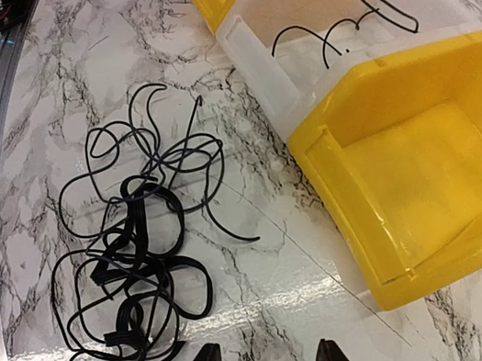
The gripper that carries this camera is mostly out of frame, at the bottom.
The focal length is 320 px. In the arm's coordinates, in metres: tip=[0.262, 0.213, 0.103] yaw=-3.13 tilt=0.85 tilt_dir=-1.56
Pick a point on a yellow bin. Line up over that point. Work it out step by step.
Yellow bin: at (434, 149)
Where the gripper would land: (268, 341)
Offset right in the image ≈ 0.133 m
Offset up in the image ≈ 0.130 m
Image right, in the arm's axes = (cos(yaw), sin(yaw)) = (cos(-3.13), sin(-3.13)) = (-1.000, -0.012)
Image up, in the arm's axes = (-sin(yaw), cos(yaw)) = (0.012, -1.000)
Move = offset right × image right + offset up × image up = 0.133 × (-1.000, -0.012) + 0.130 × (0.012, -1.000) = (-0.131, -0.132) m
New position = tip + move = (0.262, 0.213) + (-0.131, -0.132) = (0.131, 0.081) m
Distance to move = √((-0.131)² + (-0.132)²) = 0.186 m
Lined up before the move (within 0.02 m)? 0.186 ≥ 0.02, so no
